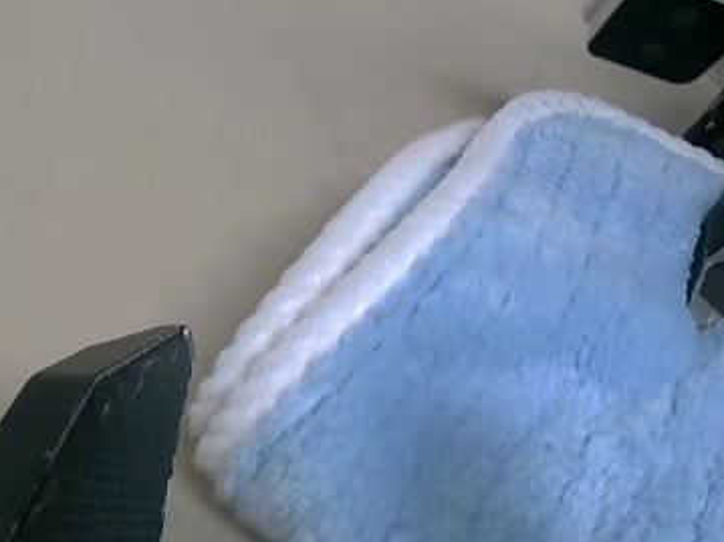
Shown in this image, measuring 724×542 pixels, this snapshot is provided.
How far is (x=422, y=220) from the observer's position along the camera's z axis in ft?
0.622

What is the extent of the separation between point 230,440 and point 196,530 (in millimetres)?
18

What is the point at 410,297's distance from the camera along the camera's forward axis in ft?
0.578

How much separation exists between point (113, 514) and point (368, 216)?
0.126 m

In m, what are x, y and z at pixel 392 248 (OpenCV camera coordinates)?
(0.007, -0.005, 0.183)

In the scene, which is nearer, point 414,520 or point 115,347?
point 115,347

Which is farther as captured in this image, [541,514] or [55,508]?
[541,514]

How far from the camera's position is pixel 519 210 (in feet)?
0.675

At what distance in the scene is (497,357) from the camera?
0.178 meters

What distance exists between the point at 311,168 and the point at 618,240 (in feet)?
0.320

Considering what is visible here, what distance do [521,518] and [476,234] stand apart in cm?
6.9

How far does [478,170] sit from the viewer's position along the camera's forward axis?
0.203m

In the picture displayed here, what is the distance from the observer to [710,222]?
0.223m

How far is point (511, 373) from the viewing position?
6.95 inches

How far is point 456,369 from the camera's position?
6.81 inches

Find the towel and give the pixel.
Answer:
[527,470]

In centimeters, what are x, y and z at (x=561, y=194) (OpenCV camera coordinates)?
(5.4, -2.1, 21.5)

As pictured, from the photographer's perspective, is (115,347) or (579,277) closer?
(115,347)
